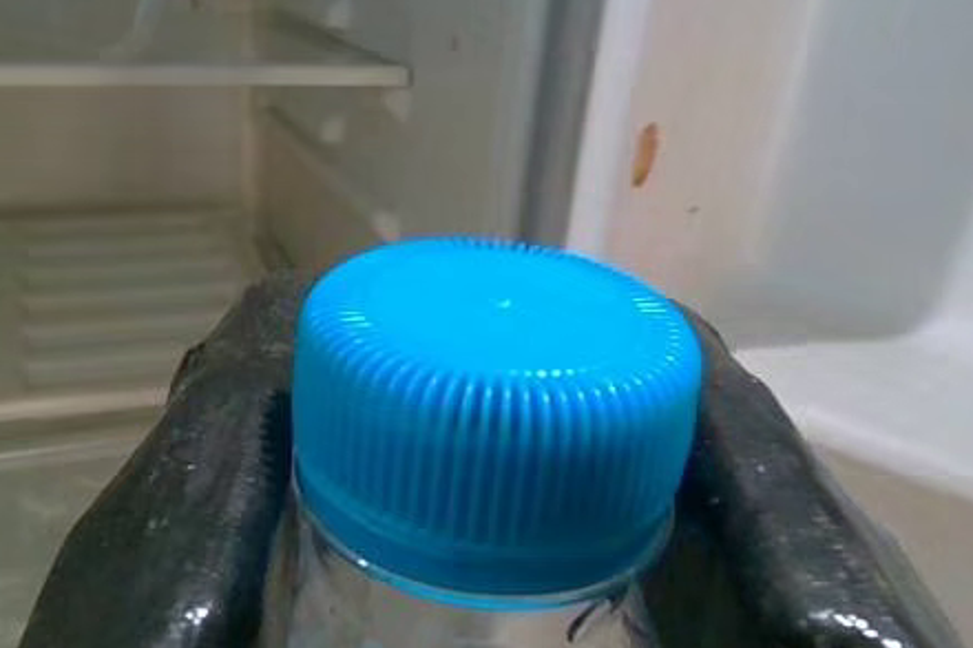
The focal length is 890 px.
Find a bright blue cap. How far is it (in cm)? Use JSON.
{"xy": [498, 392], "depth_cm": 5.8}
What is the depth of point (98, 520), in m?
0.06
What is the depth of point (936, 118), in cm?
22.9
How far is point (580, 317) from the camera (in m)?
0.07
